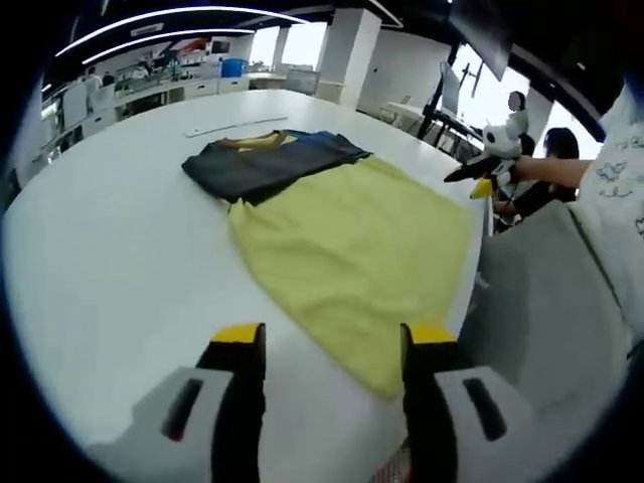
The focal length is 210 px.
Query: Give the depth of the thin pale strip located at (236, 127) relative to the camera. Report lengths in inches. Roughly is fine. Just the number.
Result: 17
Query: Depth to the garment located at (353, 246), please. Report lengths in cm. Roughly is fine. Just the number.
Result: 22
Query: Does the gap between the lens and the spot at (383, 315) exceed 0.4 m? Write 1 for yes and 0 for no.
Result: 0
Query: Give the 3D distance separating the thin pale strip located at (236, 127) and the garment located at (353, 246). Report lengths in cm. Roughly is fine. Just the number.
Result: 42
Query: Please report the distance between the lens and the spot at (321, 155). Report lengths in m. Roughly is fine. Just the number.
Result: 0.35
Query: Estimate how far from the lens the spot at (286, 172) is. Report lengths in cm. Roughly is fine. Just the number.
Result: 28
